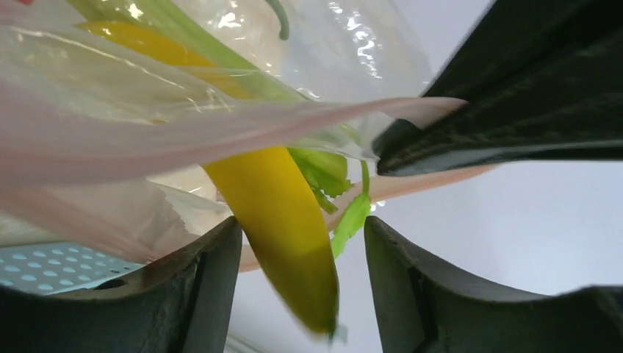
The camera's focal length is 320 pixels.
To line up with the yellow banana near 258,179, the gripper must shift left.
